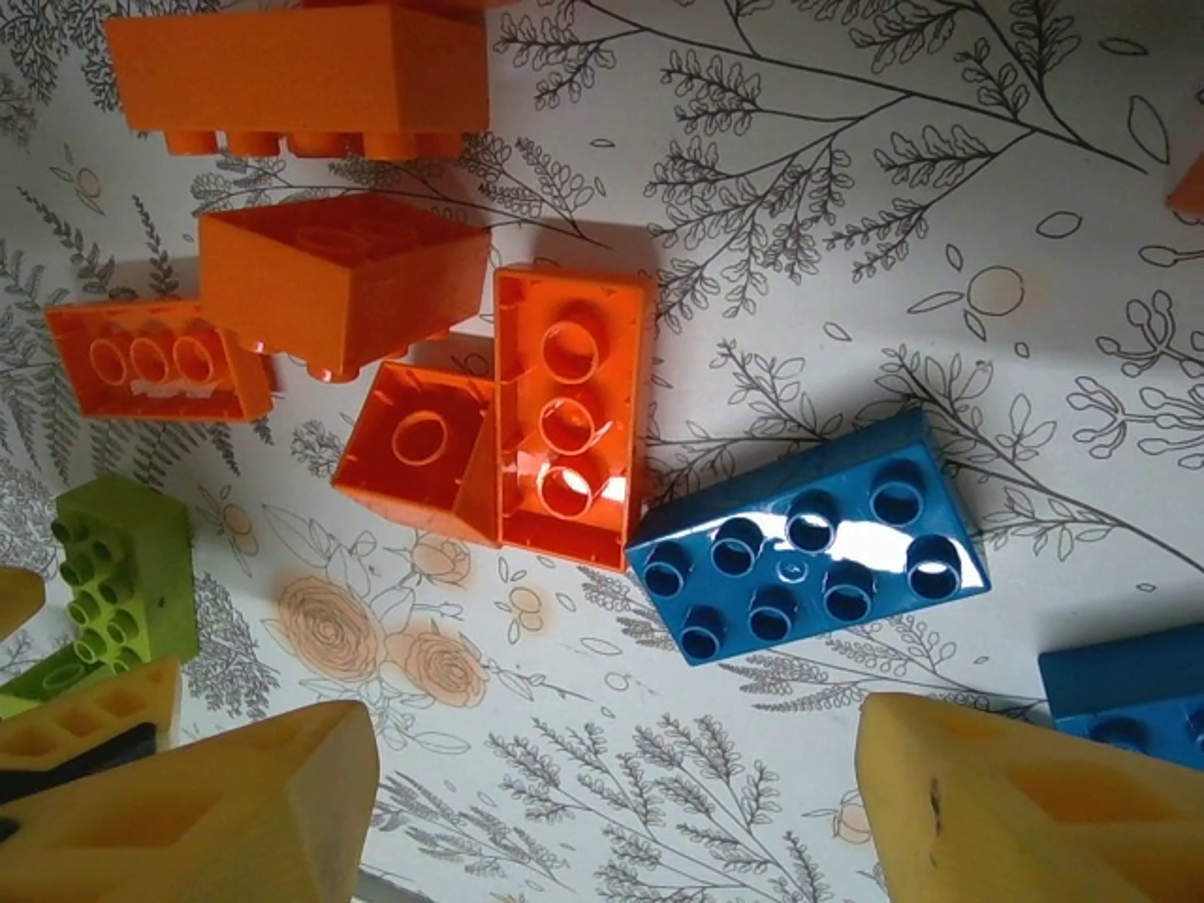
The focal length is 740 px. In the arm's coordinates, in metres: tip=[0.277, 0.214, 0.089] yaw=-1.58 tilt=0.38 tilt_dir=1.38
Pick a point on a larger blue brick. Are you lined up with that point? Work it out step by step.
Larger blue brick: at (841, 535)
Going straight down, the gripper lands at: (721, 530)
Error right in the picture ~ 0.023 m
Error up in the picture ~ 0.002 m
Picture right, in the arm's axes = (cos(yaw), sin(yaw)) = (cos(-1.58), sin(-1.58)) = (-0.009, -1.000)
Picture up, in the arm's axes = (-sin(yaw), cos(yaw)) = (1.000, -0.009)
Move = error right * picture right + error up * picture up = 0.023 * (-0.009, -1.000) + 0.002 * (1.000, -0.009) = (0.002, -0.023) m
New position = tip + move = (0.277, 0.214) + (0.002, -0.023) = (0.279, 0.191) m
Length of the move = sqrt(0.002**2 + (-0.023)**2) = 0.023 m
Lined up (within 0.02 m)? 0.023 >= 0.02, so no
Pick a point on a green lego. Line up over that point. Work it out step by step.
Green lego: at (123, 535)
Going straight down, the gripper lands at: (721, 530)
Error right in the picture ~ -0.177 m
Error up in the picture ~ -0.032 m
Picture right, in the arm's axes = (cos(yaw), sin(yaw)) = (cos(-1.58), sin(-1.58)) = (-0.009, -1.000)
Picture up, in the arm's axes = (-sin(yaw), cos(yaw)) = (1.000, -0.009)
Move = error right * picture right + error up * picture up = -0.177 * (-0.009, -1.000) + (-0.032) * (1.000, -0.009) = (-0.030, 0.177) m
New position = tip + move = (0.277, 0.214) + (-0.030, 0.177) = (0.247, 0.391) m
Length of the move = sqrt((-0.030)**2 + 0.177**2) = 0.180 m
Lined up before moving (within 0.02 m)? 0.180 >= 0.02, so no
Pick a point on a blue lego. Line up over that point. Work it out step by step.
Blue lego: at (1131, 695)
Going straight down, the gripper lands at: (721, 530)
Error right in the picture ~ 0.076 m
Error up in the picture ~ -0.023 m
Picture right, in the arm's axes = (cos(yaw), sin(yaw)) = (cos(-1.58), sin(-1.58)) = (-0.009, -1.000)
Picture up, in the arm's axes = (-sin(yaw), cos(yaw)) = (1.000, -0.009)
Move = error right * picture right + error up * picture up = 0.076 * (-0.009, -1.000) + (-0.023) * (1.000, -0.009) = (-0.024, -0.076) m
New position = tip + move = (0.277, 0.214) + (-0.024, -0.076) = (0.253, 0.138) m
Length of the move = sqrt((-0.024)**2 + (-0.076)**2) = 0.080 m
Lined up before moving (within 0.02 m)? 0.080 >= 0.02, so no
